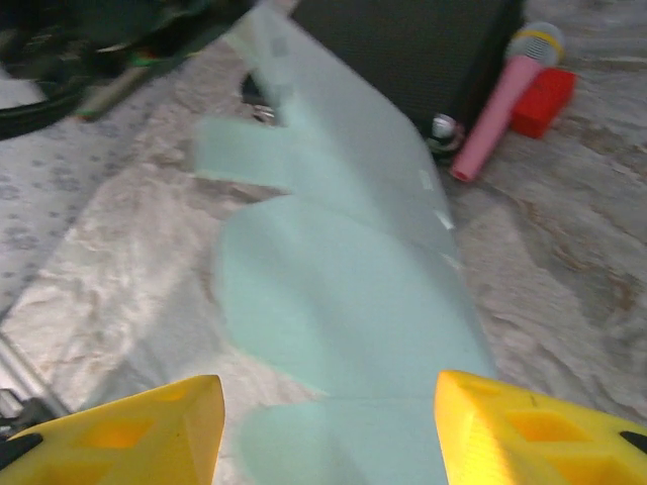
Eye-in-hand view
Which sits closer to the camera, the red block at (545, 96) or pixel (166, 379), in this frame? The red block at (545, 96) is the nearer one.
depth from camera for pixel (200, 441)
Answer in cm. It's roughly 8 cm from the lens.
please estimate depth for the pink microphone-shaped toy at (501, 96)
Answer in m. Looks like 0.39 m.
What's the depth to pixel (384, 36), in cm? About 44 cm from the camera.
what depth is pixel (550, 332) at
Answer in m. Somewhere near 0.31 m.
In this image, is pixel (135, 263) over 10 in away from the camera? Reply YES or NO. YES
